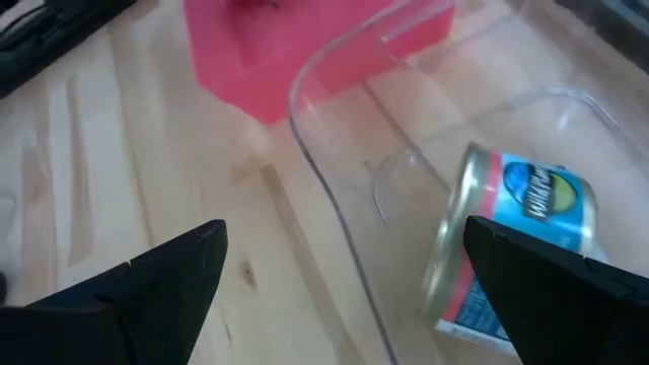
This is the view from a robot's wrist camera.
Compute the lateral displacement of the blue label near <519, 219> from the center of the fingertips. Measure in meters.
right by 0.058 m
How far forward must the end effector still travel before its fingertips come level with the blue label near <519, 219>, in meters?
approximately 0.005 m
